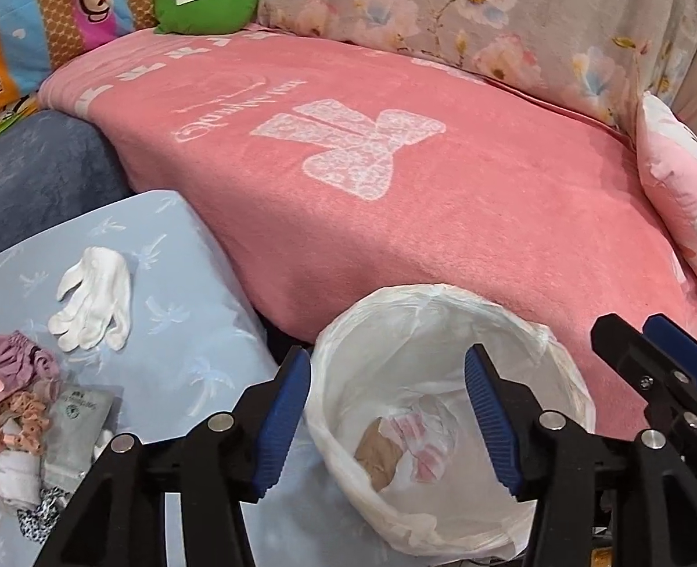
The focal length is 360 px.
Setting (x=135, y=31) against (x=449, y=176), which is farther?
(x=135, y=31)

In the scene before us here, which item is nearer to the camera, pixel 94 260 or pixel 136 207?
pixel 94 260

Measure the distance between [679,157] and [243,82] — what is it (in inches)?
31.02

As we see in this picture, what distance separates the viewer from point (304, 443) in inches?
9.77

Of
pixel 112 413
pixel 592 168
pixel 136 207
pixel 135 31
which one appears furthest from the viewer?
pixel 135 31

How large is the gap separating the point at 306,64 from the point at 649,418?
31.62 inches

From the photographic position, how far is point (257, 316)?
0.53 metres

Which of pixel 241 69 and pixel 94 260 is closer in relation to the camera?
pixel 94 260

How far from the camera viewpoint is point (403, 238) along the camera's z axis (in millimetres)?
353

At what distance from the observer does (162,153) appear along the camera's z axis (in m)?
0.45

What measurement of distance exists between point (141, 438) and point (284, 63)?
0.74m

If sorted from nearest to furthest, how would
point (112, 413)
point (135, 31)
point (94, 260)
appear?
point (112, 413), point (94, 260), point (135, 31)

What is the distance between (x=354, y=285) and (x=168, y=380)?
22.1 cm

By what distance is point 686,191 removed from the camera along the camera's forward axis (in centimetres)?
36.0

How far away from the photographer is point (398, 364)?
0.41 metres

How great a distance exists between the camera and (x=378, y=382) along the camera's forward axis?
0.43 metres

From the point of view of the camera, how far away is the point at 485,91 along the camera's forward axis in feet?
2.24

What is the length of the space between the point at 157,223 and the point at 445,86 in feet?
2.03

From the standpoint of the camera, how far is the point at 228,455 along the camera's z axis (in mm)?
75

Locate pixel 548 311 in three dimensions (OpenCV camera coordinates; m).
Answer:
(0.197, 0.030, 0.314)

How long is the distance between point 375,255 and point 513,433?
11.74 inches

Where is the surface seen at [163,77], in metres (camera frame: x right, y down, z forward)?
(-0.395, -0.408, 0.573)

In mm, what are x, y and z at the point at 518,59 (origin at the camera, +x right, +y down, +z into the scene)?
(396, -536, 663)
